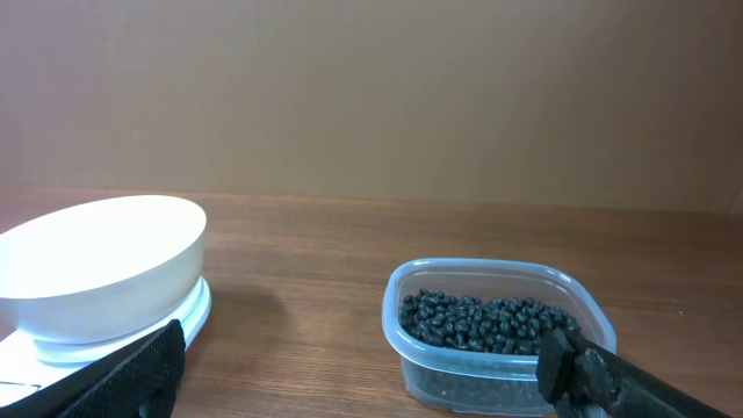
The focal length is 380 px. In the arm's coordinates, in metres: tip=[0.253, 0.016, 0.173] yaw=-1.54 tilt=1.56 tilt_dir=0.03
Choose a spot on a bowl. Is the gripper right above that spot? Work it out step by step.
Bowl: at (101, 260)
Spot straight below the gripper: below the picture
Gap right in the picture: about -0.268 m
Gap up in the picture: about 0.243 m
Picture right, in the arm's axes = (cos(yaw), sin(yaw)) = (cos(-1.54), sin(-1.54)) = (0.031, -1.000)
Picture up, in the arm's axes = (-sin(yaw), cos(yaw)) = (1.000, 0.031)
Move = gap right * picture right + gap up * picture up = -0.268 * (0.031, -1.000) + 0.243 * (1.000, 0.031) = (0.235, 0.276) m
Target = tip + move = (0.253, 0.016) + (0.235, 0.276) = (0.488, 0.292) m
Length of the move = sqrt(0.235^2 + 0.276^2) = 0.362 m
Lined up (within 0.02 m)? 0.362 >= 0.02, so no
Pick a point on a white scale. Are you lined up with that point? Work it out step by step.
White scale: at (37, 361)
Spot straight below the gripper: below the picture
Gap right in the picture: about -0.262 m
Gap up in the picture: about 0.143 m
Picture right, in the arm's axes = (cos(yaw), sin(yaw)) = (cos(-1.54), sin(-1.54)) = (0.031, -1.000)
Picture up, in the arm's axes = (-sin(yaw), cos(yaw)) = (1.000, 0.031)
Move = gap right * picture right + gap up * picture up = -0.262 * (0.031, -1.000) + 0.143 * (1.000, 0.031) = (0.135, 0.266) m
Target = tip + move = (0.253, 0.016) + (0.135, 0.266) = (0.388, 0.282) m
Length of the move = sqrt(0.135^2 + 0.266^2) = 0.298 m
Lined up (within 0.02 m)? 0.298 >= 0.02, so no
